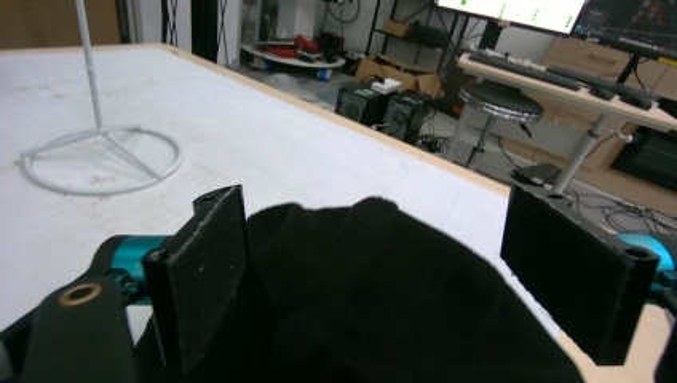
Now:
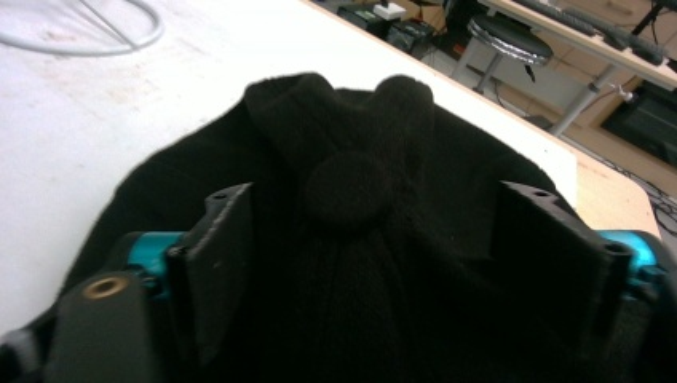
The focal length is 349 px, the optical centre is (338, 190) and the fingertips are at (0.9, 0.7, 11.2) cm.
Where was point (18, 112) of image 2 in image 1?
[72, 253]
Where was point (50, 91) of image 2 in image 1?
[95, 230]
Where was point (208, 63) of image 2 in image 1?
[220, 182]
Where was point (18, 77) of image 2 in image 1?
[72, 221]
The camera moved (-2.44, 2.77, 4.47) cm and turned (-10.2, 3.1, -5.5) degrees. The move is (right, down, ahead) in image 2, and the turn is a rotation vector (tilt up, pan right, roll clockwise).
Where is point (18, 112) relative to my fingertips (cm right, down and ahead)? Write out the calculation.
In image 1: (72, 253)
Lens distortion: small
Without the rotation = (72, 253) rotated by (10.2, -3.1, 5.5) degrees = (42, 164)
Disparity in y = 164 - 112 = 52 px
Pixels from centre = 164 - 190 = -26 px
Depth = (focal length * move down - pixels from centre * move ahead) / disparity = (349 * 2.77 - (-26) * 4.47) / 52 = (966.73 - (-116.22)) / 52 = 1082.95 / 52 = 20.8 cm
Right of the camera: about -19.3 cm
Down from the camera: about -4.7 cm
Offset = (right, down, depth) - fingertips = (-19.3, -4.7, 20.8) - (0.9, 0.7, 11.2) = (-20.2, -5.4, 9.6) cm
Between the fingers? no
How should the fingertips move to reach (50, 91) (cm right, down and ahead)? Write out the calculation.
In image 1: (95, 230)
Lens distortion: small
Without the rotation = (95, 230) rotated by (10.2, -3.1, 5.5) degrees = (66, 143)
Disparity in y = 143 - 91 = 52 px
Pixels from centre = 143 - 190 = -47 px
Depth = (focal length * move down - pixels from centre * move ahead) / disparity = (349 * 2.77 - (-47) * 4.47) / 52 = (966.73 - (-210.09)) / 52 = 1176.82 / 52 = 22.6 cm
Right of the camera: about -18.9 cm
Down from the camera: about -6.5 cm
Offset = (right, down, depth) - fingertips = (-18.9, -6.5, 22.6) - (0.9, 0.7, 11.2) = (-19.8, -7.2, 11.4) cm
Between the fingers? no
